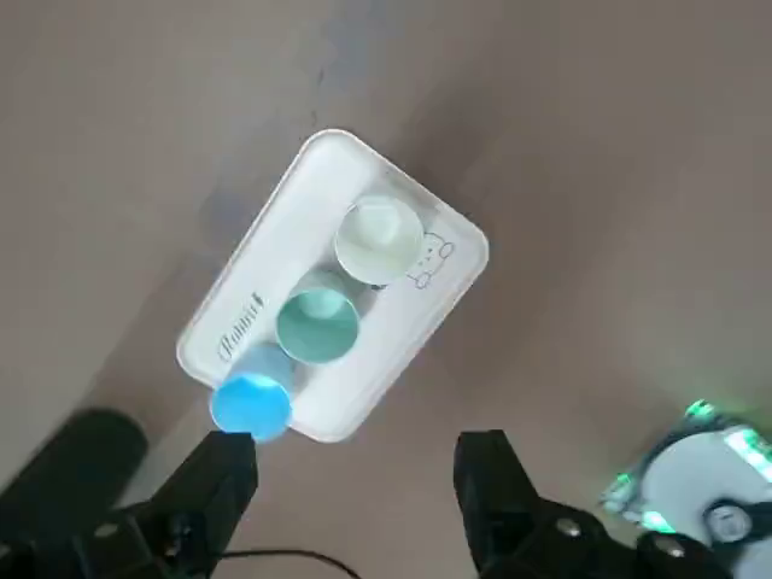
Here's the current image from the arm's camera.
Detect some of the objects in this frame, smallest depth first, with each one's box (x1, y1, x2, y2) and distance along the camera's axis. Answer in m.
- white cup: [334, 195, 425, 286]; 0.441 m
- blue cup: [210, 344, 294, 443]; 0.464 m
- white tray: [177, 129, 489, 443]; 0.469 m
- green cup: [276, 271, 359, 364]; 0.485 m
- white round device: [641, 432, 772, 579]; 0.592 m

